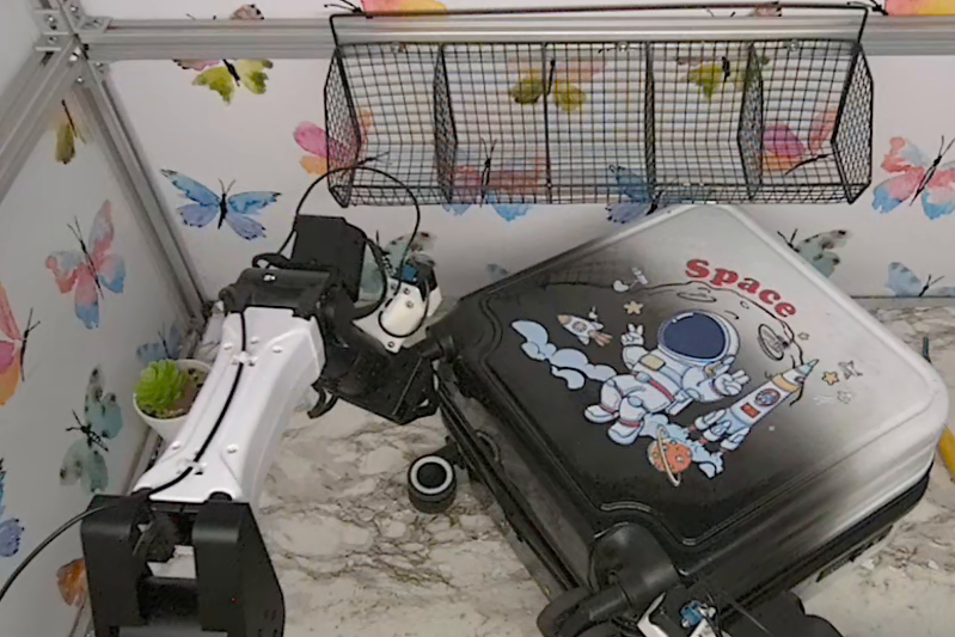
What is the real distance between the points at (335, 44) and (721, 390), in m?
0.536
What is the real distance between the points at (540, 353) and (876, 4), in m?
0.518
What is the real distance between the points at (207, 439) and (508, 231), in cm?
67.5
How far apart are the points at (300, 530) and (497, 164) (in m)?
0.502
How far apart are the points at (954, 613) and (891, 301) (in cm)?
48.0
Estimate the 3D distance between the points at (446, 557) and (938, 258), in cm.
75.4
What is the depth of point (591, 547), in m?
0.752
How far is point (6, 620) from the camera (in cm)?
47.6
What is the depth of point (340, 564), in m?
0.987
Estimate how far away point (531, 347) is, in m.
0.871
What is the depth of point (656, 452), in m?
0.794
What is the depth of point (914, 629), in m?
0.946
